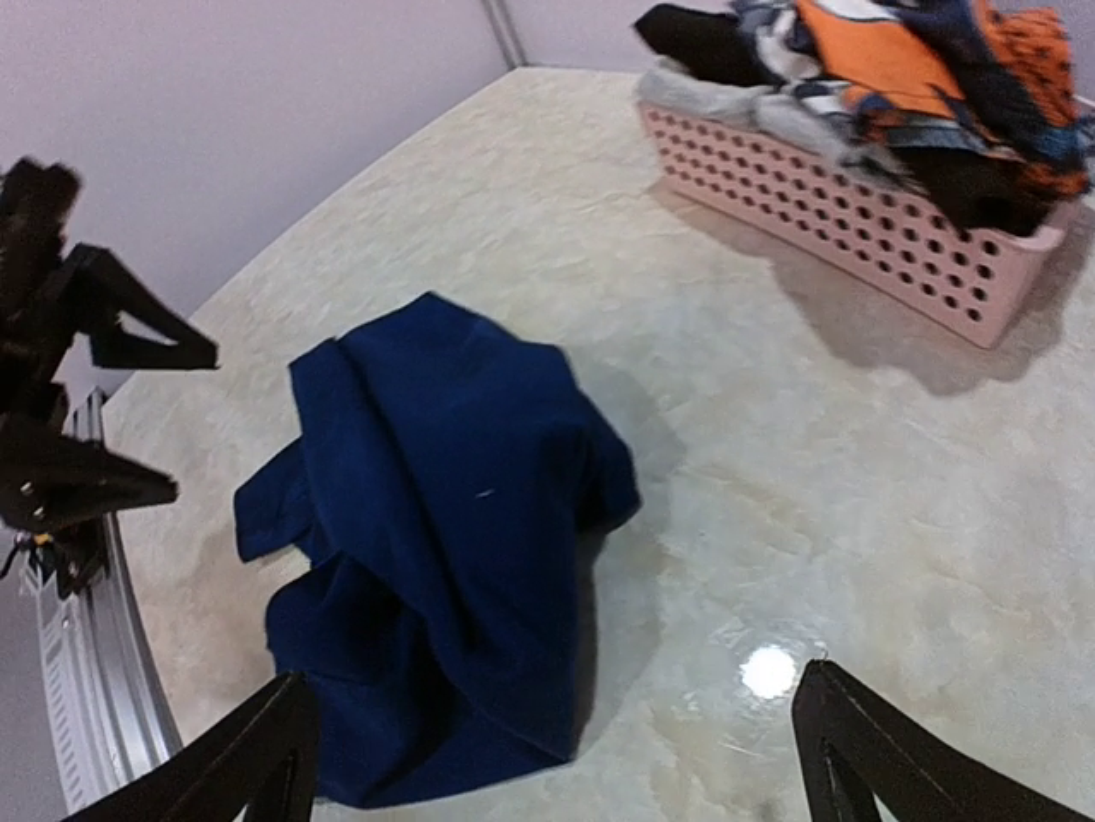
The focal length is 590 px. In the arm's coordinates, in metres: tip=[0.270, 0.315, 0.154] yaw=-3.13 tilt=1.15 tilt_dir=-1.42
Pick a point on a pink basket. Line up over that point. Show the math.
Pink basket: pixel (964, 278)
Where the gripper would land: (666, 762)
Gap right in the image ≈ 0.187 m
Gap up in the image ≈ 0.179 m
Image right, in the arm's axes = (cos(yaw), sin(yaw)) = (cos(-3.13), sin(-3.13)) = (-1.000, -0.012)
Image up, in the arm's axes = (-sin(yaw), cos(yaw)) = (0.012, -1.000)
Move = gap right × image right + gap up × image up = 0.187 × (-1.000, -0.012) + 0.179 × (0.012, -1.000) = (-0.185, -0.181) m
Goal = tip + move = (0.270, 0.315) + (-0.185, -0.181) = (0.085, 0.134) m
Distance to move = √((-0.185)² + (-0.181)²) = 0.259 m
Lined up before the move (within 0.02 m)? 0.259 ≥ 0.02, so no
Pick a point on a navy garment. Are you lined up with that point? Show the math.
Navy garment: pixel (442, 478)
Where the gripper would land: (666, 762)
Gap right in the image ≈ -0.061 m
Gap up in the image ≈ 0.098 m
Image right, in the arm's axes = (cos(yaw), sin(yaw)) = (cos(-3.13), sin(-3.13)) = (-1.000, -0.012)
Image up, in the arm's axes = (-sin(yaw), cos(yaw)) = (0.012, -1.000)
Move = gap right × image right + gap up × image up = -0.061 × (-1.000, -0.012) + 0.098 × (0.012, -1.000) = (0.062, -0.097) m
Goal = tip + move = (0.270, 0.315) + (0.062, -0.097) = (0.332, 0.218) m
Distance to move = √(0.062² + (-0.097)²) = 0.115 m
Lined up (within 0.02 m)? 0.115 ≥ 0.02, so no
